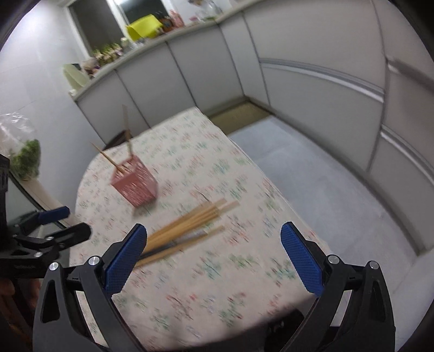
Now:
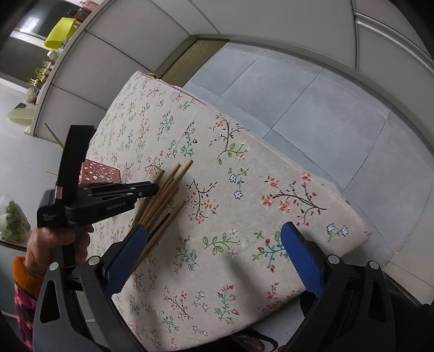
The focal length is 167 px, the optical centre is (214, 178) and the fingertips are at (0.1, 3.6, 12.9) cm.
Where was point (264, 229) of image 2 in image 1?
[279, 258]
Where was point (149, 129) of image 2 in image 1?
[202, 164]
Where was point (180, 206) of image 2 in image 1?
[216, 229]
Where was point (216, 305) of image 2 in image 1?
[222, 308]
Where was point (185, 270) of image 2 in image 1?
[204, 277]
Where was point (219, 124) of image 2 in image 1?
[265, 186]
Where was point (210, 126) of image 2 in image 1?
[258, 184]
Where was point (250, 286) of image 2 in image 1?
[259, 295]
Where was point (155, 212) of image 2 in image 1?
[188, 227]
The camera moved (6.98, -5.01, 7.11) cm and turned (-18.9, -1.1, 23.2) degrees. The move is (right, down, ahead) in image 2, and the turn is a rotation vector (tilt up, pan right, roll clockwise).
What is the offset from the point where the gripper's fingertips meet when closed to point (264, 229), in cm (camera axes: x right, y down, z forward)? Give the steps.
Same point in image 1: (279, 258)
Lens distortion: too large to triangulate
Depth by eye ~ 14.4 cm
Right of the camera ~ 4.6 cm
Down from the camera ~ 4.7 cm
From the fingertips = (right, down, depth) - fingertips = (4.6, 4.7, 14.4) - (0.1, 3.6, 12.9) = (4.5, 1.1, 1.5) cm
Between the fingers? maybe
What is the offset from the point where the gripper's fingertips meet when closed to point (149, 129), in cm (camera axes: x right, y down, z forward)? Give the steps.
Same point in image 1: (202, 164)
Lens distortion: too large to triangulate
Depth by eye ~ 30.5 cm
Right of the camera ~ -13.0 cm
Down from the camera ~ -9.8 cm
From the fingertips = (right, down, depth) - fingertips = (-13.0, -9.8, 30.5) - (0.1, 3.6, 12.9) = (-13.1, -13.4, 17.6) cm
Between the fingers? no
